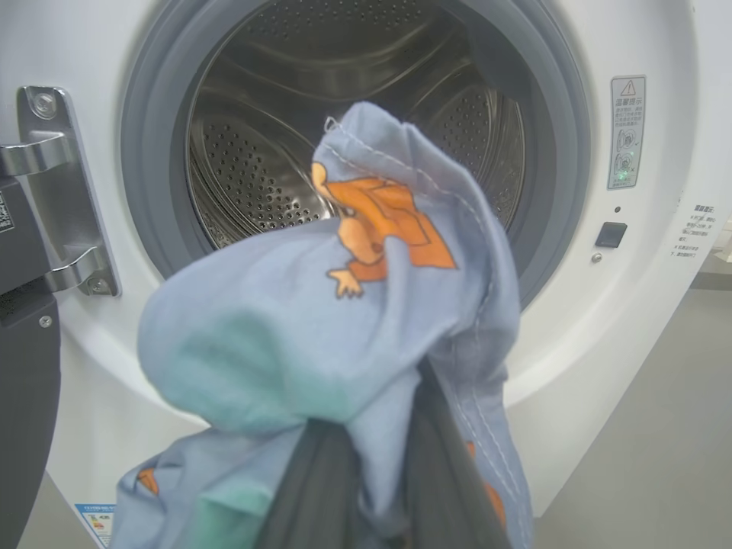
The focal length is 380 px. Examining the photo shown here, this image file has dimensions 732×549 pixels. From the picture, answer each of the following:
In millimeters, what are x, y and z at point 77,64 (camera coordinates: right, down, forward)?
(-154, -112, 201)

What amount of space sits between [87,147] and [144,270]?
8.5cm

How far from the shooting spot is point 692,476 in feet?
1.956

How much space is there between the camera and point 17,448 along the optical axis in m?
0.230

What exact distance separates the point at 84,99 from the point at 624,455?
0.843 m

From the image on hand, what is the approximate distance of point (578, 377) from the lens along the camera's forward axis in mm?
356

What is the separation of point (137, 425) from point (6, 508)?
0.103 meters

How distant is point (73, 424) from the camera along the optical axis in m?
0.322

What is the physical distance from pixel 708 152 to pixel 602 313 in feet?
0.490

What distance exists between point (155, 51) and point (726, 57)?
0.337m

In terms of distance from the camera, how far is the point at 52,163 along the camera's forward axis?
21.3 centimetres

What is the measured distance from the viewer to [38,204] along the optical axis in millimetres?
215

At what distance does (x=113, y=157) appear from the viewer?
22.7cm

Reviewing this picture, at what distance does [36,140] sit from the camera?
0.212 meters

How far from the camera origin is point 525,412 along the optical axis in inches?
14.85

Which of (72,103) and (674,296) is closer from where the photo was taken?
(72,103)

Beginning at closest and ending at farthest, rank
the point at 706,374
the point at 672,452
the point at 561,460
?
the point at 561,460 < the point at 672,452 < the point at 706,374

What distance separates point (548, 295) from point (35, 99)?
37.4 cm

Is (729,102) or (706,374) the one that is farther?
(706,374)

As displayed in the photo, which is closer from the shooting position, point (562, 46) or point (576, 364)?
point (562, 46)

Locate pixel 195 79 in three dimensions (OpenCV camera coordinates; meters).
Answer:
(-0.096, -0.110, 0.213)

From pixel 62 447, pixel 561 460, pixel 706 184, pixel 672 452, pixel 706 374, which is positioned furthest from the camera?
pixel 706 374

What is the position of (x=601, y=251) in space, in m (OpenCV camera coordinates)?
(0.195, -0.019, 0.300)
